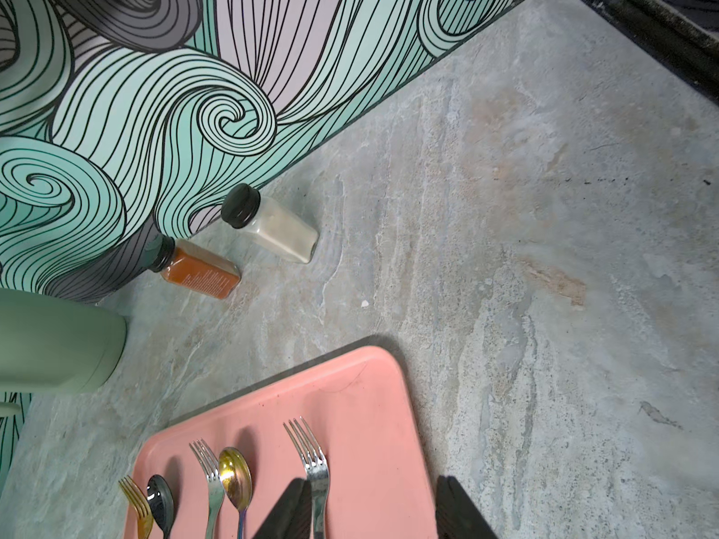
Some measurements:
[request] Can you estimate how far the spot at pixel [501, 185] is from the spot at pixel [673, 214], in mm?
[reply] 118 millimetres
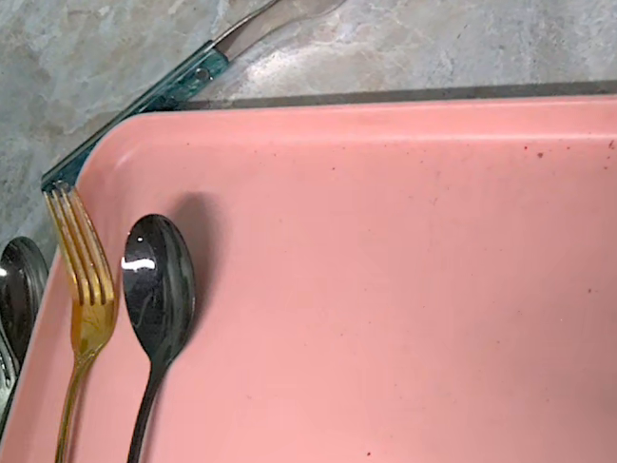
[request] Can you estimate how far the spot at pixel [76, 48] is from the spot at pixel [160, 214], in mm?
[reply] 146 millimetres
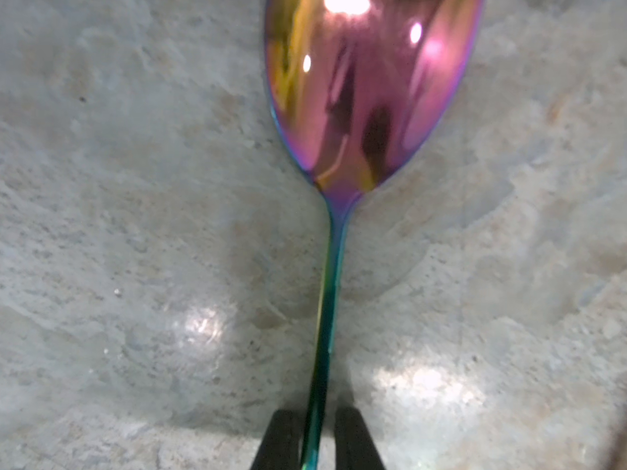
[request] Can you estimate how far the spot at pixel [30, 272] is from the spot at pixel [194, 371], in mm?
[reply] 47 millimetres
